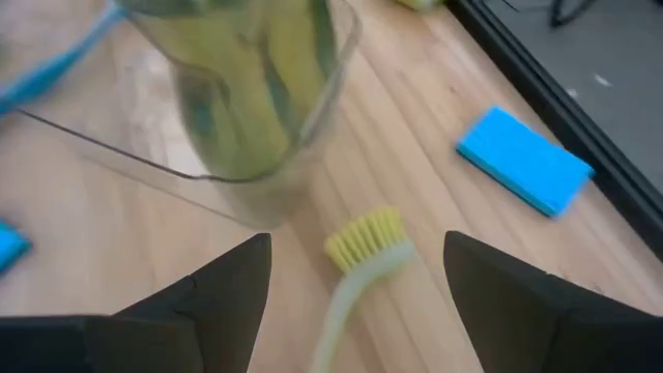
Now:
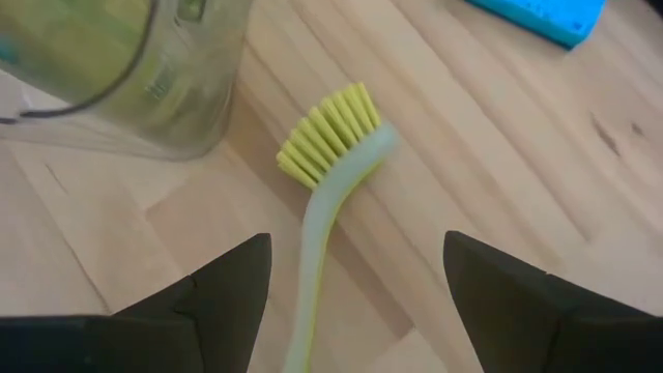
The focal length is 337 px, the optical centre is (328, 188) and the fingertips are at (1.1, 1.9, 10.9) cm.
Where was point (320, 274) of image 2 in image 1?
[336, 343]
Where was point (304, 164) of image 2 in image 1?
[345, 252]
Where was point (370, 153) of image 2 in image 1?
[394, 257]
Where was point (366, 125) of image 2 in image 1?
[394, 237]
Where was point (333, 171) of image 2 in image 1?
[364, 263]
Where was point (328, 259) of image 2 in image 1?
[344, 333]
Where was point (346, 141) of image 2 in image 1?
[379, 244]
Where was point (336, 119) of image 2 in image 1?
[374, 227]
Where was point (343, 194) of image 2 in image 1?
[367, 281]
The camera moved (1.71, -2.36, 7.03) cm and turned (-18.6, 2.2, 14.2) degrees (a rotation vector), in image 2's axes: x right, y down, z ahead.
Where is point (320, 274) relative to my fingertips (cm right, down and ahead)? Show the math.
In image 1: (336, 343)
Lens distortion: small
Corrected for the turn = (336, 343) rotated by (18.6, -2.2, -14.2) degrees = (345, 220)
Parallax in y = 220 - 274 = -54 px
Pixels from centre = 220 - 188 = 32 px
Depth = (focal length · move down - pixels from centre · move ahead) / parallax = (337 · (-2.36) - 32 · 7.03) / (-54) = (-795.32 - 224.96) / (-54) = -1020.28 / (-54) = 18.9 cm
Right of the camera = (x - centre x) · depth / focal length = (320 - 328) · 18.9 / 337 = -0.4 cm
Down from the camera = (y - centre y) · depth / focal length = (274 - 188) · 18.9 / 337 = 4.8 cm
Offset = (right, down, depth) - fingertips = (-0.4, 4.8, 18.9) - (1.1, 1.9, 10.9) = (-1.5, 2.9, 8.0) cm
Between the fingers? no
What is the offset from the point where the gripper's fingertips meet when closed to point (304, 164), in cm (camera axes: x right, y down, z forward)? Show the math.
In image 1: (345, 252)
Lens distortion: small
Corrected for the turn = (345, 252) rotated by (18.6, -2.2, -14.2) degrees = (334, 138)
Parallax in x = 334 - 304 = 30 px
Pixels from centre = 334 - 328 = 6 px
Depth = (focal length · move right - pixels from centre · move ahead) / parallax = (337 · 1.71 - 6 · 7.03) / 30 = (576.27 - 42.18) / 30 = 534.09 / 30 = 17.8 cm
Right of the camera = (x - centre x) · depth / focal length = (304 - 328) · 17.8 / 337 = -1.3 cm
Down from the camera = (y - centre y) · depth / focal length = (164 - 188) · 17.8 / 337 = -1.3 cm
Offset = (right, down, depth) - fingertips = (-1.3, -1.3, 17.8) - (1.1, 1.9, 10.9) = (-2.4, -3.2, 6.9) cm
Between the fingers? no
